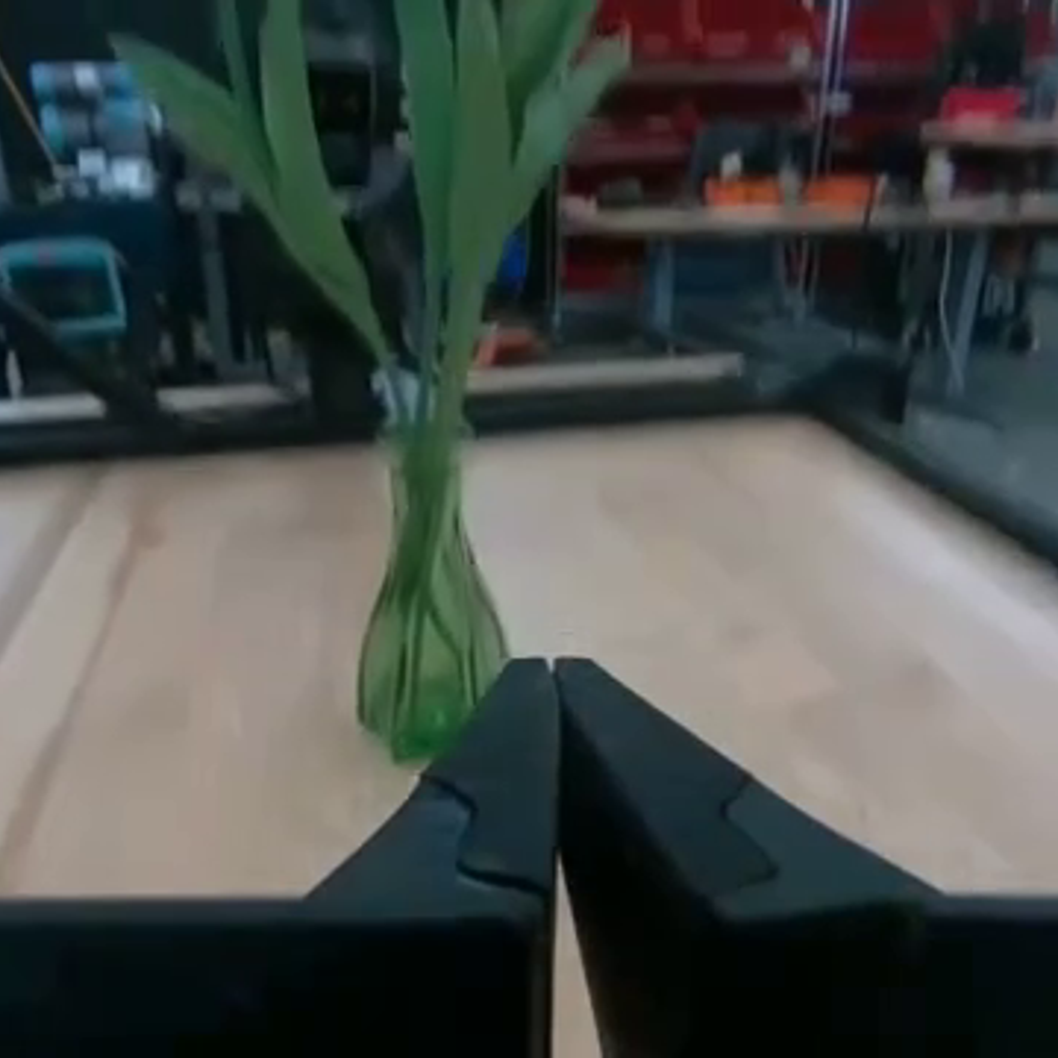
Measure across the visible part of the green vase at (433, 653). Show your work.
Real size: about 11.2 cm
Edges: (417, 759), (461, 478)
Apparent size = sqrt((461 - 417)^2 + (759 - 478)^2) = 284 px
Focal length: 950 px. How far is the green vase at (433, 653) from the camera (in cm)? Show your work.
Depth = focal length * real size / apparent size = 950 * 11.2 / 284 = 37.5 cm
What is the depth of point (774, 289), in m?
3.61
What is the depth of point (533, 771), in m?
0.08
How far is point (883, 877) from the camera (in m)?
0.06
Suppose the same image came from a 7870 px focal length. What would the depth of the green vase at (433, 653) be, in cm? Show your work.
Depth = focal length * real size / apparent size = 7870 * 11.2 / 284 = 310.4 cm
